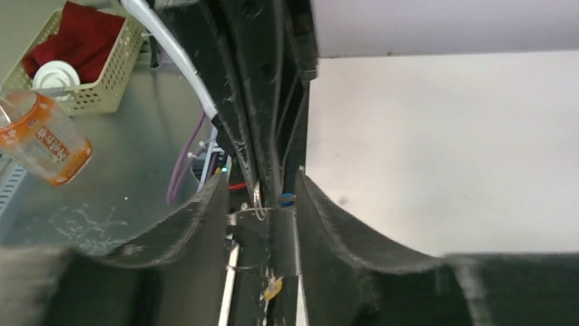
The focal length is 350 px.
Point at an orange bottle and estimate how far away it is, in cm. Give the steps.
Pixel: (29, 127)
Endpoints: (6, 153), (49, 97)
Size in pixels = √((49 - 6)² + (153 - 97)²) = 71 px
Real size ≈ 9.9 cm
Distance = focal length · real size / size in pixels = 350 · 9.9 / 71 = 48.8 cm
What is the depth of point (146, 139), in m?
0.630
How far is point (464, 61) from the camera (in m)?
0.638
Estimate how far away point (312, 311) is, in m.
0.101
